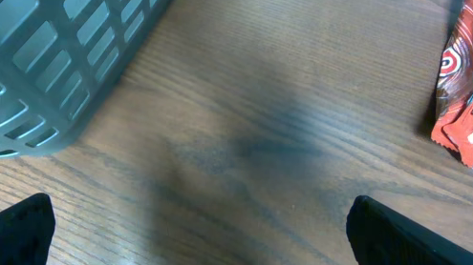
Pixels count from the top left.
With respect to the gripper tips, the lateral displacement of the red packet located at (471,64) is 21 cm to the right.
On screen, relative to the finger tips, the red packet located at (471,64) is higher.
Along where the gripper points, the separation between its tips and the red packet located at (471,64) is 16 cm.
